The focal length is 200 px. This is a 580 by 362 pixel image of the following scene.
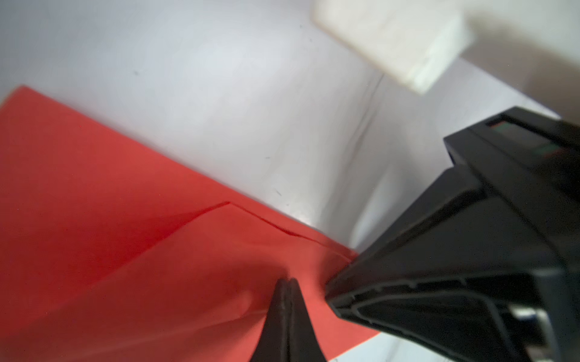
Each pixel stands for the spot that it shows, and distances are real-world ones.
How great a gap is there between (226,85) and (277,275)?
0.259ft

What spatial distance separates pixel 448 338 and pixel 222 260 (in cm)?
9.3

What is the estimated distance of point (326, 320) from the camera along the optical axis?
4.26 inches

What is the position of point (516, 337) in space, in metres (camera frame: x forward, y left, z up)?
(0.064, -0.072, -0.047)

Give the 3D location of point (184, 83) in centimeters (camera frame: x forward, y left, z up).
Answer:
(7.3, 3.7, 3.1)

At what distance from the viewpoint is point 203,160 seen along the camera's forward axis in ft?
0.258

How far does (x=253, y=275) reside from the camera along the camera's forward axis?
0.089m

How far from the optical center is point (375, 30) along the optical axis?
0.130 feet

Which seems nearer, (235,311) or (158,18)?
(158,18)

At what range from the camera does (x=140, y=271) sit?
0.074 m

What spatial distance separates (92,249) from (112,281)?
0.013 metres

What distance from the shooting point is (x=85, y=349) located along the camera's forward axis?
70mm

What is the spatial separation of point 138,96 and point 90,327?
7.6 cm

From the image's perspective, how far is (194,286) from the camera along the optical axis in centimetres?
8.1

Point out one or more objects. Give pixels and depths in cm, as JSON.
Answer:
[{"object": "red paper", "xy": [109, 204], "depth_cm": 6.9}]

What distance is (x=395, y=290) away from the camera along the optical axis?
7.5 centimetres
